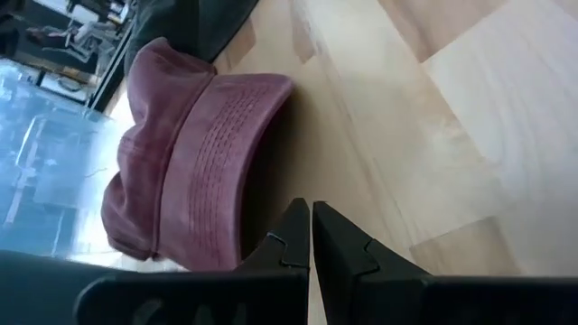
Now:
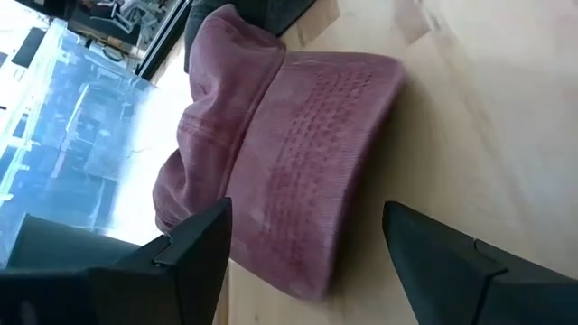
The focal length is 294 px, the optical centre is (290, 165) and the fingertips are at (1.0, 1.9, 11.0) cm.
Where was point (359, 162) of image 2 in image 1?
[248, 161]
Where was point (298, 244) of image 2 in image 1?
[213, 234]
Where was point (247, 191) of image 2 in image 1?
[176, 198]
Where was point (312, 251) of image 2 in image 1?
[222, 238]
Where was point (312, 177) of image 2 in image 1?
[217, 178]
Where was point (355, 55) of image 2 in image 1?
[262, 76]
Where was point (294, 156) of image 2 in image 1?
[205, 163]
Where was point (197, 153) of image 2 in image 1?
[133, 171]
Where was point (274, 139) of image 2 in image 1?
[192, 151]
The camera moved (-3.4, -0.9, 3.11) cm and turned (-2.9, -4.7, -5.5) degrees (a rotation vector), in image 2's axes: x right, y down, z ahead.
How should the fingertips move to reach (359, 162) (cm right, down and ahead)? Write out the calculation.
In image 1: (248, 161)
Lens distortion: small
With the camera's turn undone = (248, 161) rotated by (2.9, 4.7, 5.5) degrees = (274, 143)
Shift in x = 274 − 359 = -85 px
Pixels from centre = 274 − 290 = -16 px
Depth = (focal length × move right − pixels from centre × move ahead) ÷ shift = (294 × (-3.4) − (-16) × 3.11) ÷ (-85) = (-999.6 − (-49.76)) ÷ (-85) = -949.84 ÷ (-85) = 11.2 cm
Right of the camera = (x − centre x) × depth ÷ focal length = (359 − 290) × 11.2 ÷ 294 = 2.6 cm
Down from the camera = (y − centre y) × depth ÷ focal length = (162 − 165) × 11.2 ÷ 294 = -0.1 cm
Offset = (right, down, depth) − fingertips = (2.6, -0.1, 11.2) − (1.0, 1.9, 11.0) = (1.6, -2.0, 0.2) cm
Between the fingers? no
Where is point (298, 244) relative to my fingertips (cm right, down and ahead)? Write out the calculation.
In image 1: (213, 234)
Lens distortion: small
With the camera's turn undone = (213, 234) rotated by (2.9, 4.7, 5.5) degrees = (234, 211)
Shift in x = 234 − 298 = -64 px
Pixels from centre = 234 − 290 = -56 px
Depth = (focal length × move right − pixels from centre × move ahead) ÷ shift = (294 × (-3.4) − (-56) × 3.11) ÷ (-64) = (-999.6 − (-174.16)) ÷ (-64) = -825.44 ÷ (-64) = 12.9 cm
Right of the camera = (x − centre x) × depth ÷ focal length = (298 − 290) × 12.9 ÷ 294 = 0.4 cm
Down from the camera = (y − centre y) × depth ÷ focal length = (244 − 165) × 12.9 ÷ 294 = 3.5 cm
Offset = (right, down, depth) − fingertips = (0.4, 3.5, 12.9) − (1.0, 1.9, 11.0) = (-0.6, 1.6, 1.9) cm
Between the fingers? no
